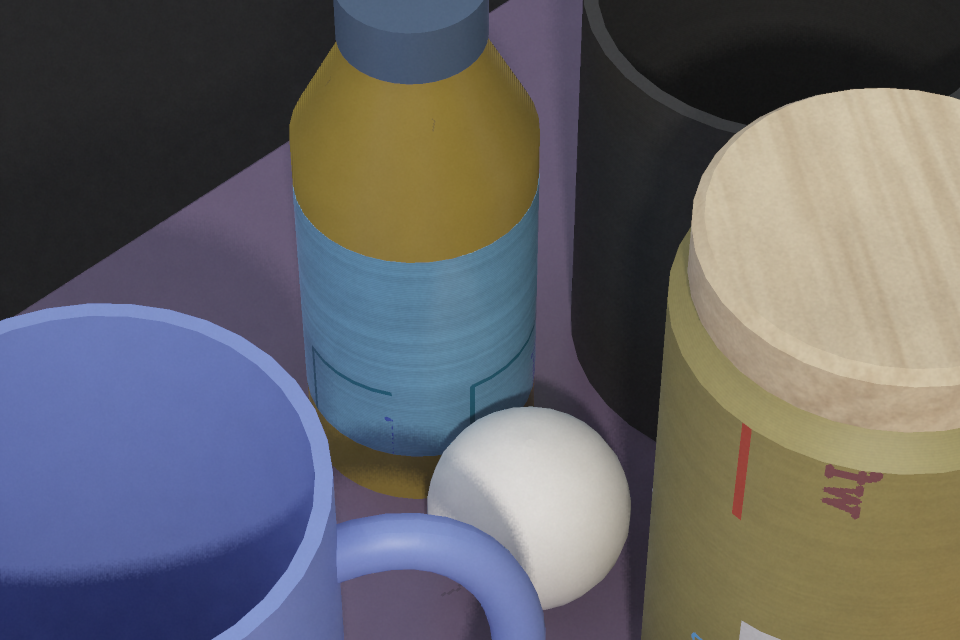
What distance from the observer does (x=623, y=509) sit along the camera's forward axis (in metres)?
0.542

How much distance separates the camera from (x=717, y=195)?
1.419 feet

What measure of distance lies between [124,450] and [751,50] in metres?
0.194

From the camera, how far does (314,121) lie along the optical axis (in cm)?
51.9

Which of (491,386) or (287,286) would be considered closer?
(491,386)

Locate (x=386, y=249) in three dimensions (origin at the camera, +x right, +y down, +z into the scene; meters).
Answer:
(-0.019, -0.014, 0.521)

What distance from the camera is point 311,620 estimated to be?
17.14 inches

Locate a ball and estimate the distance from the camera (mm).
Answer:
[539,496], 530 mm

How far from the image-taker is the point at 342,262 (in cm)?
53.0

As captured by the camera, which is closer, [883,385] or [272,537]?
[883,385]

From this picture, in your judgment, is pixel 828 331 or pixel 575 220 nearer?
pixel 828 331

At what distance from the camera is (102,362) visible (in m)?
0.471

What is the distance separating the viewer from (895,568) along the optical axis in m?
0.437

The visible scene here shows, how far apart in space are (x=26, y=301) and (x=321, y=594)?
0.695 metres

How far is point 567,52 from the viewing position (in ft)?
2.224

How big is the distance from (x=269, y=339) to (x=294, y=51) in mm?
550

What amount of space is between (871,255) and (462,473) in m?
0.138

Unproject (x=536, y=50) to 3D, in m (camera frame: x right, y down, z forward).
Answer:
(0.015, -0.070, 0.679)
